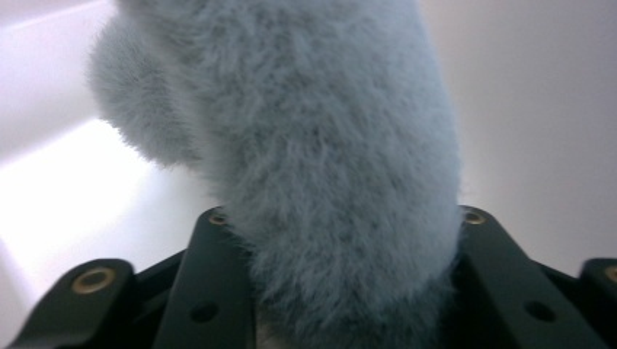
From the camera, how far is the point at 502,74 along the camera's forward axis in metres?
0.199

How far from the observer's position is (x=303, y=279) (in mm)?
63

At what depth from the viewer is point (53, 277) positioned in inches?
4.98

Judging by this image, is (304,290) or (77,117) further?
(77,117)

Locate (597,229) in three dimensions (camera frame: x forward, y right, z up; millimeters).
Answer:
(201, 187, -36)

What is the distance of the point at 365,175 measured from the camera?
59 mm

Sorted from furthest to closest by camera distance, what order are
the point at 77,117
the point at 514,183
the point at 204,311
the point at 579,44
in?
the point at 579,44 > the point at 514,183 > the point at 77,117 > the point at 204,311

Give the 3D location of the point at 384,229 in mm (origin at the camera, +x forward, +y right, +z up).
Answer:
(60, 15, -11)

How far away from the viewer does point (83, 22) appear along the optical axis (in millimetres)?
145

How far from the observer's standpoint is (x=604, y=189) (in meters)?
0.206

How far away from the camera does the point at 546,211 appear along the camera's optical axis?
19.6cm

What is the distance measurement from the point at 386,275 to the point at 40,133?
0.509ft

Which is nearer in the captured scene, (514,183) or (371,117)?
(371,117)

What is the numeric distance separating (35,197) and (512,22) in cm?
28.3

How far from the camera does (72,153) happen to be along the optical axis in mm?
138

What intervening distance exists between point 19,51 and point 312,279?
0.164 metres
